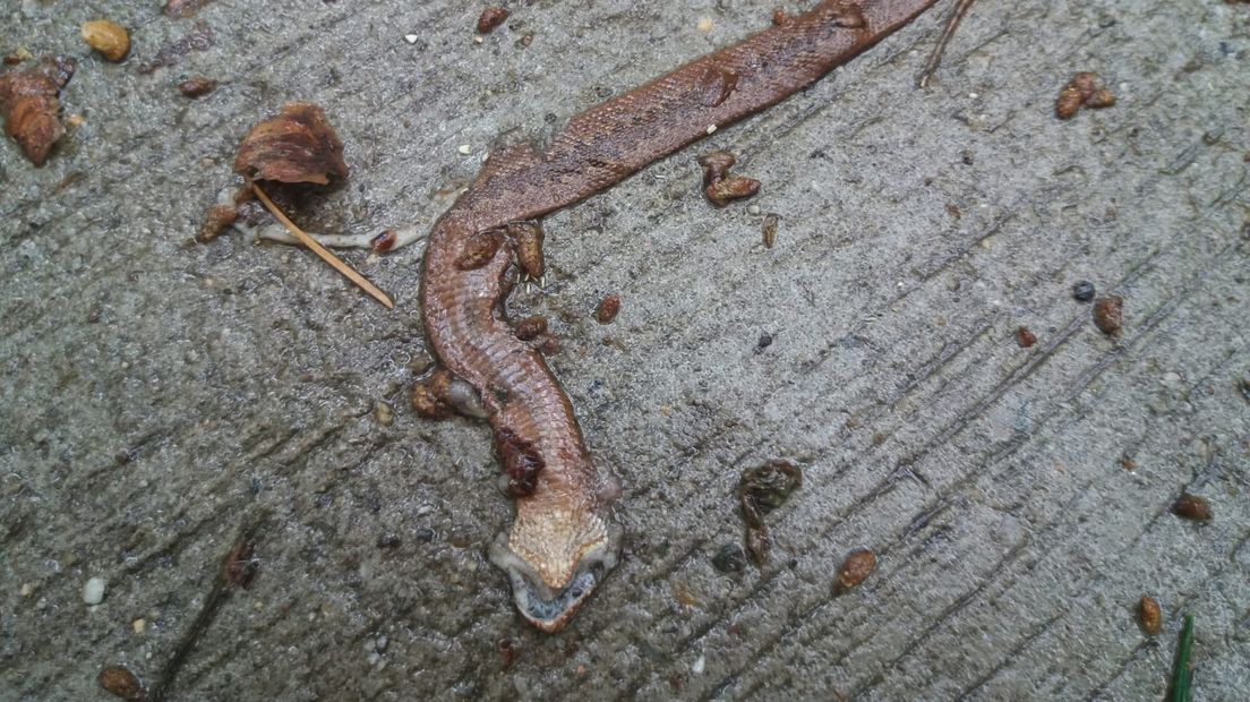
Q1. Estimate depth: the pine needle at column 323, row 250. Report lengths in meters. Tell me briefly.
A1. That's 0.160 metres.

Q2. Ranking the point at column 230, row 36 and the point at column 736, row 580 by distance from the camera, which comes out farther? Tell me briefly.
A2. The point at column 230, row 36 is further away.

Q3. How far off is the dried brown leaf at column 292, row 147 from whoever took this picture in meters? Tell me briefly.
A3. 0.161 metres.

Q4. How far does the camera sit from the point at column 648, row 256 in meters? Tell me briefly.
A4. 0.161 metres.

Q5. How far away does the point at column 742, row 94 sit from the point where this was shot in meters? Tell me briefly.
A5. It's about 0.168 metres away.

